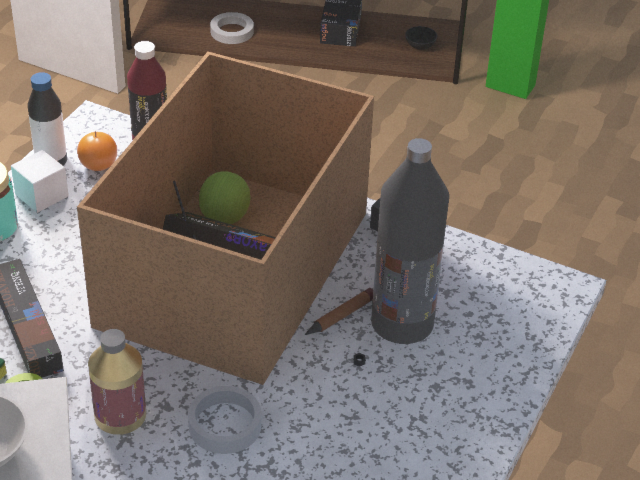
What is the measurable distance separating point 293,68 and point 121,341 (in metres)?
1.971

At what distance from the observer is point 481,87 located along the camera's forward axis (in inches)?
139.71

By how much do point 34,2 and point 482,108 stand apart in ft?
3.722

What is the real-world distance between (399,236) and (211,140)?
0.463m

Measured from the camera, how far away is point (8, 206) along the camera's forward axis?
201.3 cm

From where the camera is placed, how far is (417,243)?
1.790 metres

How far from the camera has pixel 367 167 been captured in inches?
80.47

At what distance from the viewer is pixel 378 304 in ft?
6.210

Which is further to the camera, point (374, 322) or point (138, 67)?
point (138, 67)

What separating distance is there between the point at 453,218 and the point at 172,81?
84.2cm

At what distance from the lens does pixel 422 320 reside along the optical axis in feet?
6.209

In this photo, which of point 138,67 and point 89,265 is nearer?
point 89,265

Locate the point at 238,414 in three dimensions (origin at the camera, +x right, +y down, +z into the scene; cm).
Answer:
(-10.6, 22.6, 181.3)

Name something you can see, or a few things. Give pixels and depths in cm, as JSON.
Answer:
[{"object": "marker", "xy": [341, 311], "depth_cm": 193.5}]

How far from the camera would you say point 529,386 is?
1.864m

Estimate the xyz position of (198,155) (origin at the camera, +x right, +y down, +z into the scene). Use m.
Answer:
(-0.183, -0.127, 2.102)

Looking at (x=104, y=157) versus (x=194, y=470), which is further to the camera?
(x=104, y=157)

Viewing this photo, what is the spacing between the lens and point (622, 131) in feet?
11.251
